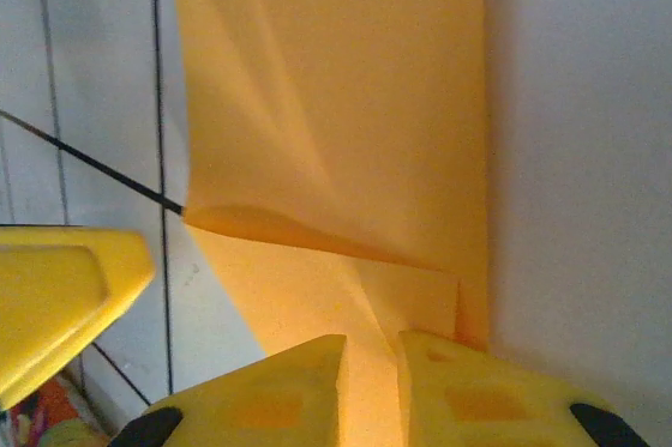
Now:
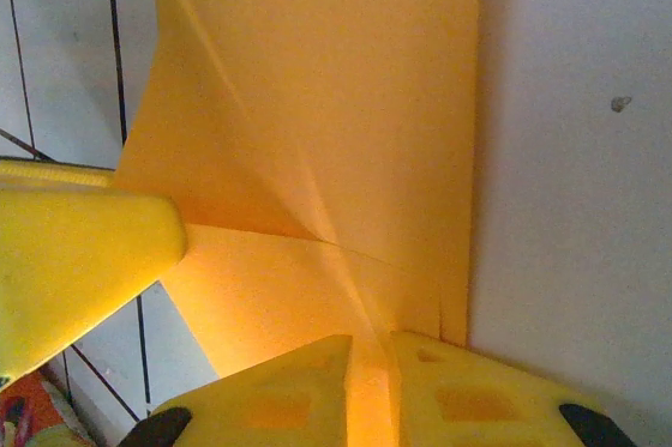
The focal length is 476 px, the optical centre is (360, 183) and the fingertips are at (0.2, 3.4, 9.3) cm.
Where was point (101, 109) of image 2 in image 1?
[138, 107]
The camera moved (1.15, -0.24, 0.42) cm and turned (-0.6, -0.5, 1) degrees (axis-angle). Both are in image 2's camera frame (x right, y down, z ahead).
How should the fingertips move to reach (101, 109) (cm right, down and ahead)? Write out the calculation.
Match in image 1: (138, 107)
Lens distortion: small
Without the rotation = (138, 107) rotated by (0.6, 0.5, -1) degrees = (141, 106)
Shift in x = 141 − 101 = 40 px
Pixels from centre = 141 − 360 = -219 px
Depth = (focal length × move right − pixels from centre × move ahead) ÷ shift = (476 × 1.15 − (-219) × 0.42) ÷ 40 = (547.4 − (-91.98)) ÷ 40 = 639.38 ÷ 40 = 16.0 cm
Right of the camera = (x − centre x) × depth ÷ focal length = (101 − 360) × 16.0 ÷ 476 = -8.7 cm
Down from the camera = (y − centre y) × depth ÷ focal length = (109 − 183) × 16.0 ÷ 476 = -2.5 cm
From the fingertips = (right, down, depth) − fingertips = (-8.7, -2.5, 16.0) − (0.2, 3.4, 9.3) = (-8.9, -5.9, 6.7) cm
Would closing now pinch that exact spot? no
